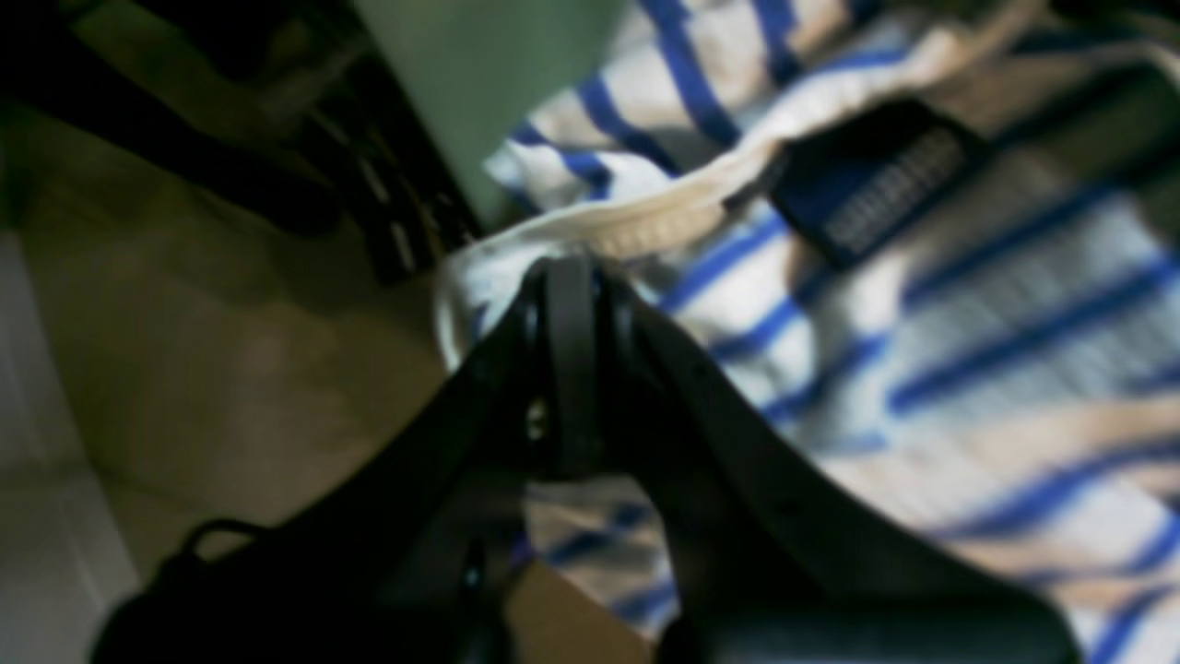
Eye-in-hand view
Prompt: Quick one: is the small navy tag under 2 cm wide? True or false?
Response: False.

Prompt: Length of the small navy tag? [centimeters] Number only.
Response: 5.3

